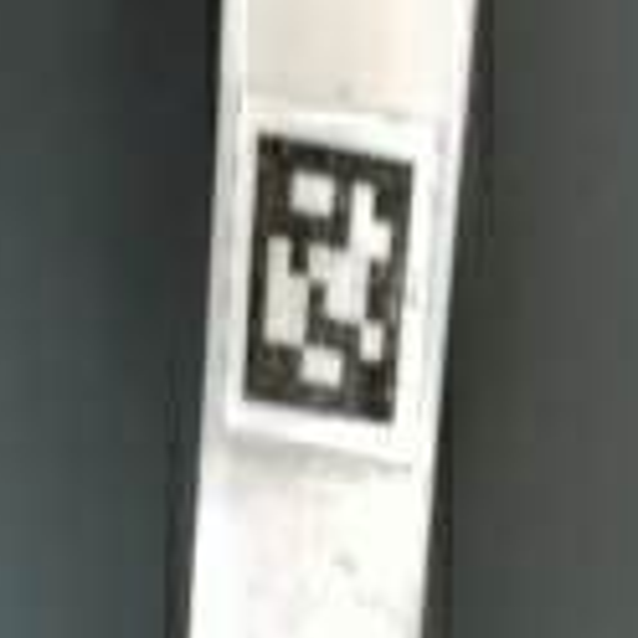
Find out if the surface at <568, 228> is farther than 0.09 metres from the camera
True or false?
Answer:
true
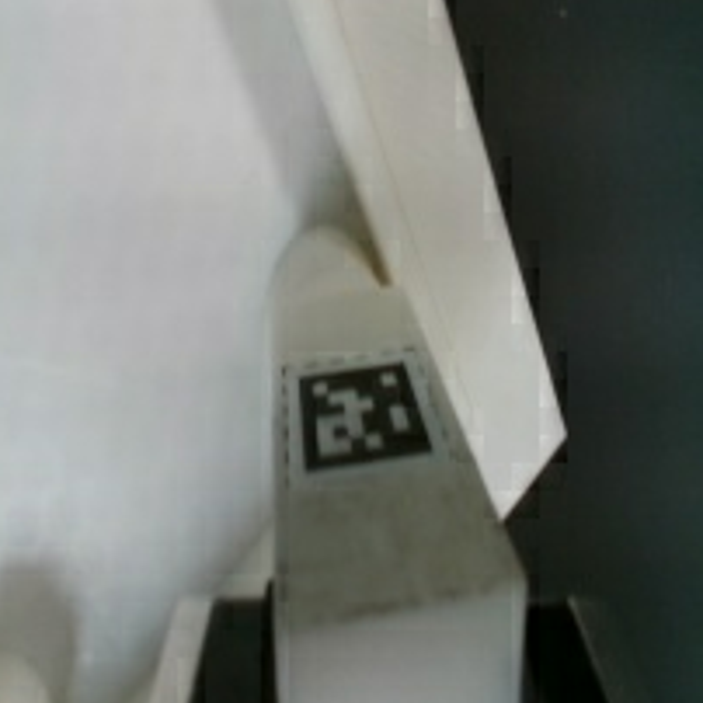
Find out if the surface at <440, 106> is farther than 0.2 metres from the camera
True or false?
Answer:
false
